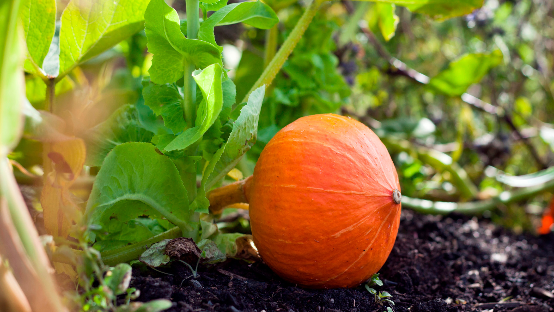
Question: At what distance from the camera does the hairy plant stem @ 190,113 appear, in millimetres?
Answer: 569 mm

Question: At what distance from the camera does the yellowing leaf @ 60,187 appear, in millimetres?
Answer: 515 mm

Question: At what distance from the camera does the point at 93,34 appear, in millimetres?
Answer: 605 mm

Question: At what distance from the camera does the orange pumpkin appear, in millimetres?
Answer: 552 mm

Question: At what distance from the camera does the green pumpkin leaf @ 137,188 appear, in millimetres?
Answer: 540 mm

Question: At what distance from the camera does the point at 280,244 appear, in millimetres?
Answer: 566 mm

Question: From the camera, how far is the point at 218,266, in millimetres?
Answer: 593 mm

